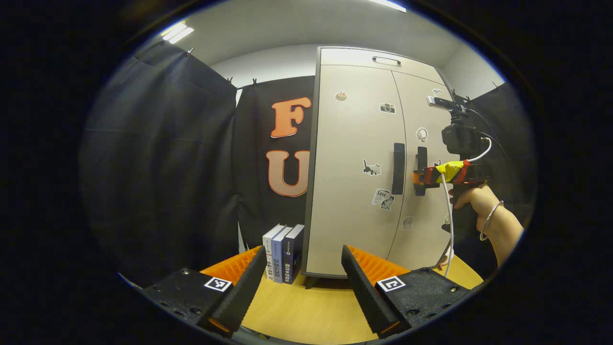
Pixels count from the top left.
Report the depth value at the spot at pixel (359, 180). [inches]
Roughly 15.5 inches.
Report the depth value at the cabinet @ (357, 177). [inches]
Roughly 15.5 inches.
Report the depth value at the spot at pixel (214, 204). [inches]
Roughly 32.3 inches.
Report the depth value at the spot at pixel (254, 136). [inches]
Roughly 38.7 inches.
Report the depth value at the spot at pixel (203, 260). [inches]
Roughly 25.6 inches.
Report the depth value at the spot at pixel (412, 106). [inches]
Roughly 13.9 inches.
